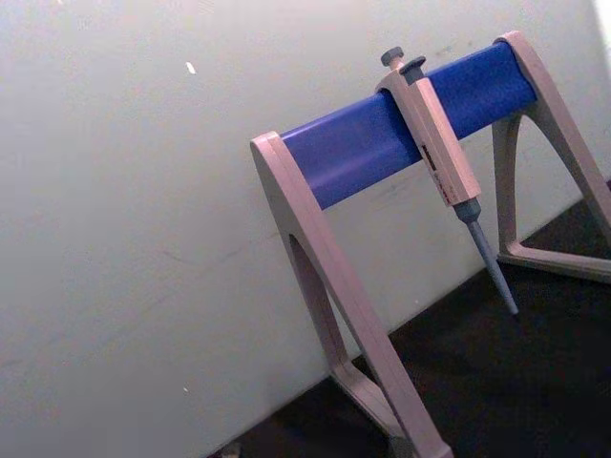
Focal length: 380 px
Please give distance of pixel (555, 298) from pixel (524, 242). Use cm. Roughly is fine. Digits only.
9
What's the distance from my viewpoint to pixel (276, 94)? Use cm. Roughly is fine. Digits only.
36
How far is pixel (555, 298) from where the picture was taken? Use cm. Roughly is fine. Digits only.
30
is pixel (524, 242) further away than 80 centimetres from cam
No.
